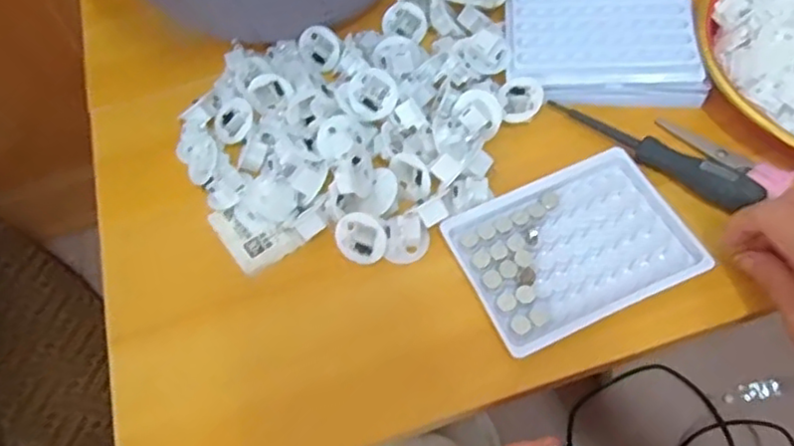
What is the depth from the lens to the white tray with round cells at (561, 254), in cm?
39.2
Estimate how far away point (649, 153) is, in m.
0.41
